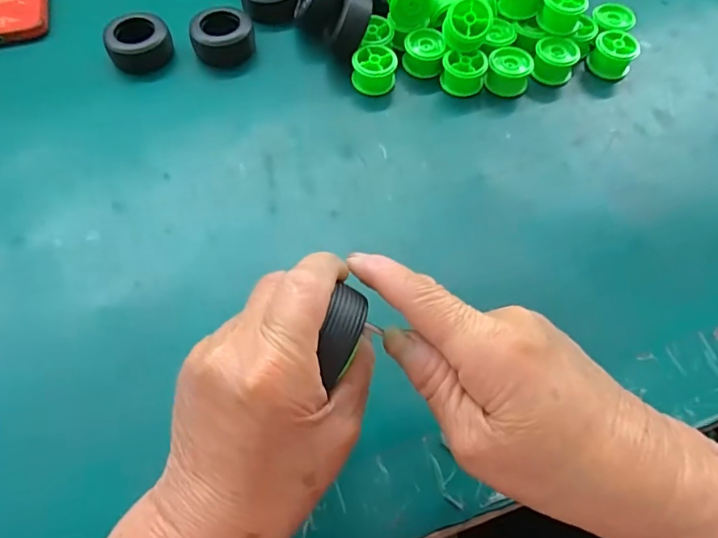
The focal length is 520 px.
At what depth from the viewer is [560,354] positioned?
184 millimetres

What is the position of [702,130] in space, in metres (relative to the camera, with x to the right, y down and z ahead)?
(0.256, -0.103, 0.389)

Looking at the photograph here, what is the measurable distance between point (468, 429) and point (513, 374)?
26mm

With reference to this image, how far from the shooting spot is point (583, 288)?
32.3 cm

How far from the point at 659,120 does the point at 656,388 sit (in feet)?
0.71

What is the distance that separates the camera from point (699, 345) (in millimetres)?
306

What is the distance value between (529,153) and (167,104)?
0.27 meters

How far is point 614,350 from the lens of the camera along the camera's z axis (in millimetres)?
305

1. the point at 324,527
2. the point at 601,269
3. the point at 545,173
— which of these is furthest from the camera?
the point at 545,173

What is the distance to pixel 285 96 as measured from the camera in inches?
16.03

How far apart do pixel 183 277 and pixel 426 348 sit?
0.18m

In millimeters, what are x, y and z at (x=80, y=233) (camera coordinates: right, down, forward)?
(-180, -23, 337)

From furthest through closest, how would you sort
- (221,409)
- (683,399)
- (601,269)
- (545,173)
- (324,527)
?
(545,173) > (601,269) > (683,399) > (324,527) > (221,409)

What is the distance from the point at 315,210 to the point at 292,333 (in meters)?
0.18

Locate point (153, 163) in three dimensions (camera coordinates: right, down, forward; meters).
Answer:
(-0.145, -0.074, 0.368)

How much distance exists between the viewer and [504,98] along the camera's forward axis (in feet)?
1.34

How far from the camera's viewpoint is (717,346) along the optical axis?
1.005ft

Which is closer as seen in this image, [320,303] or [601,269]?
[320,303]

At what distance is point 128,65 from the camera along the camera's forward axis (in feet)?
1.37

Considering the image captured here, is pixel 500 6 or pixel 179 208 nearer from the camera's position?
pixel 179 208

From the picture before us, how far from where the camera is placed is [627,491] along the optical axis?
167 mm

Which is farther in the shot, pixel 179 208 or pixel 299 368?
pixel 179 208
